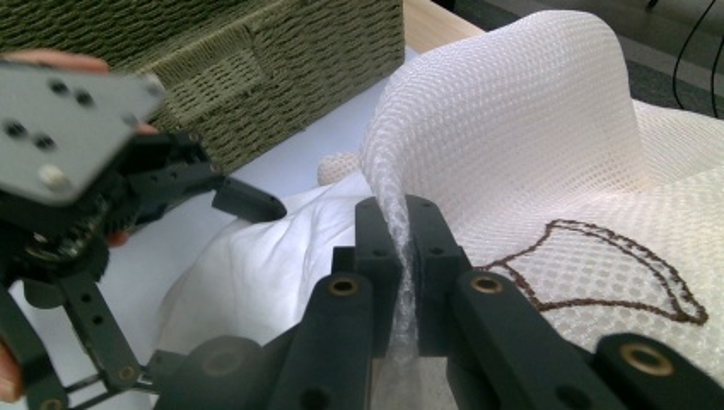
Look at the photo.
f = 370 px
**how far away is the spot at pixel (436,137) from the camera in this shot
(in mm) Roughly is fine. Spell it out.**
one hundred sixty-five millimetres

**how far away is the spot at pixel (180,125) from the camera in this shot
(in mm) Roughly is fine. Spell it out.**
two hundred ninety-five millimetres

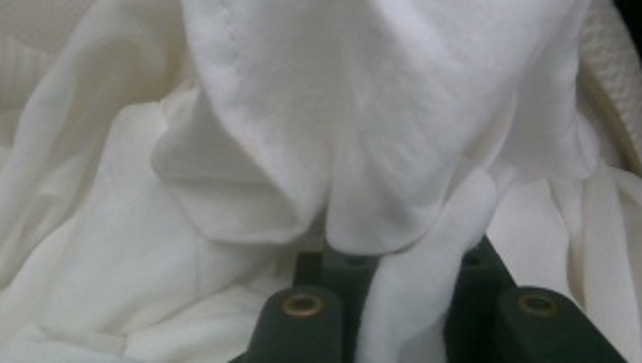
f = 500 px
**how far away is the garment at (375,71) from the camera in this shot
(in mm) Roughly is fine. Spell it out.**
seventy-nine millimetres

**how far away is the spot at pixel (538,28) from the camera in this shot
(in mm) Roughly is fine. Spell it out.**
seventy-eight millimetres

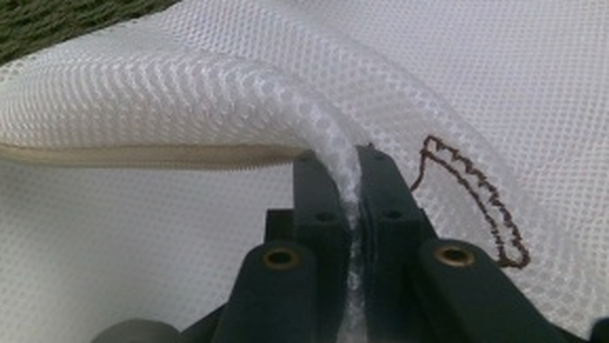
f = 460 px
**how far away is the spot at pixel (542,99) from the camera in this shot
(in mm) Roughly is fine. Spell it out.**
two hundred thirty-five millimetres

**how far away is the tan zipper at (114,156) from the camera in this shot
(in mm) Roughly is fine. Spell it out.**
one hundred thirty-seven millimetres

